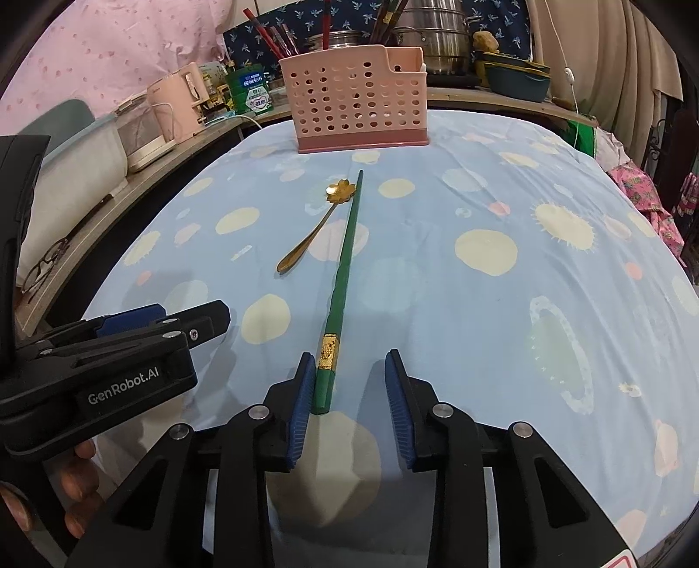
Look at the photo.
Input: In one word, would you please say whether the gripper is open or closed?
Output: Open
Input: Can you tell how far the spot at column 154, row 296 is from the camera?
Output: 19.1 cm
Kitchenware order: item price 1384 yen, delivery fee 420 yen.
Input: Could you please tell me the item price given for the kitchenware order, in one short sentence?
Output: The item price is 1384 yen.
Input: Taking 7.1 cm as the threshold, is the green chopstick located at column 344, row 266 beyond it from the camera? Yes or no?
Output: yes
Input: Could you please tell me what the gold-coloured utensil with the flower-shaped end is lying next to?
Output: The green stick
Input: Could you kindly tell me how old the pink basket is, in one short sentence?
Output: I can't tell the basket's age from the photo.
